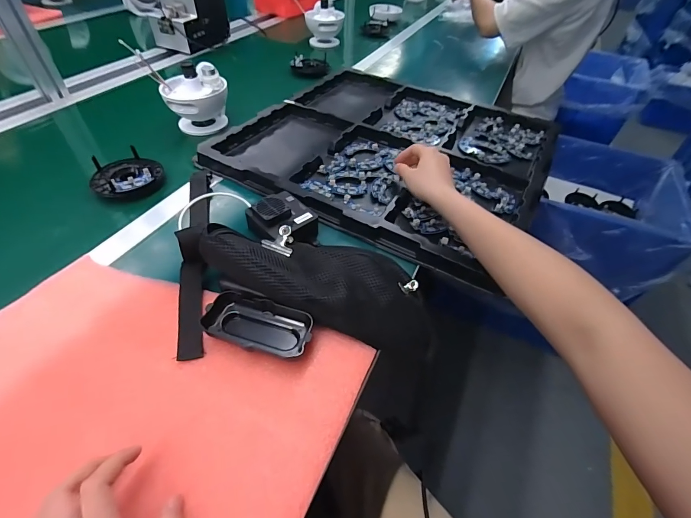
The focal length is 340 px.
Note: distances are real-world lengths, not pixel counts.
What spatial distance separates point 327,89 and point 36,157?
1.27 m

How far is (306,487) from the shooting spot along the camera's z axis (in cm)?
28.1

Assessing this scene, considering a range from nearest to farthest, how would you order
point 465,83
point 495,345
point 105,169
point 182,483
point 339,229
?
point 182,483 → point 339,229 → point 105,169 → point 465,83 → point 495,345

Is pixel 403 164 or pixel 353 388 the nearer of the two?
pixel 353 388

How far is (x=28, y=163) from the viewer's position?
133.5cm

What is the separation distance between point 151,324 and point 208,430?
5.23 inches

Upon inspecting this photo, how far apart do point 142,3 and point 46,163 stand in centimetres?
73.6

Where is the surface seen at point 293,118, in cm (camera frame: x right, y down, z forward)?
(-10.8, -29.2, 71.8)

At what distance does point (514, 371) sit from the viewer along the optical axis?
1.06 meters

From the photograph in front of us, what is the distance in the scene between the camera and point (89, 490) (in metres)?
0.22

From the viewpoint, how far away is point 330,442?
1.003 feet

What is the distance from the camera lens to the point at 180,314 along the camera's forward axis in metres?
0.38

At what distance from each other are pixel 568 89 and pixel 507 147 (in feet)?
4.02

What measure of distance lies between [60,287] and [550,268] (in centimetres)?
53.4

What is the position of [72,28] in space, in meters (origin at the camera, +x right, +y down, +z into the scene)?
(-0.971, -0.821, 1.227)

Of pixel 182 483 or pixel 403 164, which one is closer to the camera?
pixel 182 483

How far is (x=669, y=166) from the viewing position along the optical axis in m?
1.02

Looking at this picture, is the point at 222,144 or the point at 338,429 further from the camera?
the point at 222,144

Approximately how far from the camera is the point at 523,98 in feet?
3.83

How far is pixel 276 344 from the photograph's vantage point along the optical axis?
35.6 cm

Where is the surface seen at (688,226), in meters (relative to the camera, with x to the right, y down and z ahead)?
(0.850, -0.080, 0.856)

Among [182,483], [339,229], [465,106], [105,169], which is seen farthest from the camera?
[465,106]

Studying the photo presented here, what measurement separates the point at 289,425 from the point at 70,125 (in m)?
0.88
